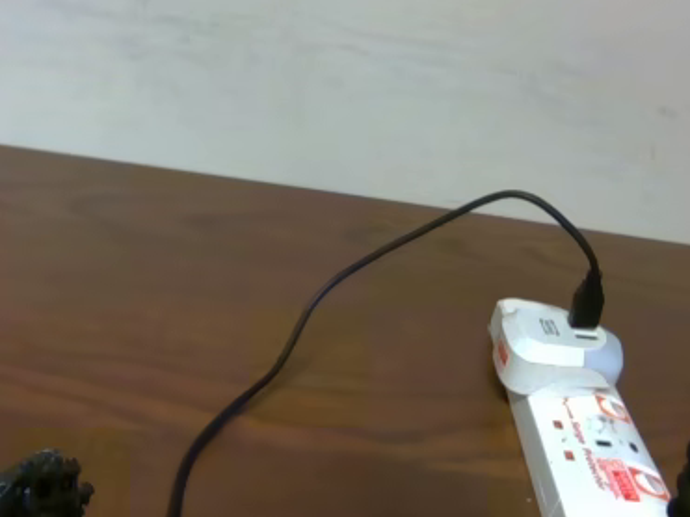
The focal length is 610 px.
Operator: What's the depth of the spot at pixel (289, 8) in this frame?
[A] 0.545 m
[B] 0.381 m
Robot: A
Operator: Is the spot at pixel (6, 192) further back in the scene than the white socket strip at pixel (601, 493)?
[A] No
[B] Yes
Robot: B
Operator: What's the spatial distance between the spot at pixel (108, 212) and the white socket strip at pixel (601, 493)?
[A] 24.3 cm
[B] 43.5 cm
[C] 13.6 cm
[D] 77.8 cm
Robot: B
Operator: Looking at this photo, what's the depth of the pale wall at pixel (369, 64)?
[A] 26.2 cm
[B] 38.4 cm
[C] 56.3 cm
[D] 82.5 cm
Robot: C
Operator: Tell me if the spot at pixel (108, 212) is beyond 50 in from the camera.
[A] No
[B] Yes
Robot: A
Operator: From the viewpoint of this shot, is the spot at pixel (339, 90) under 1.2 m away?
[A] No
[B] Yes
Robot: B
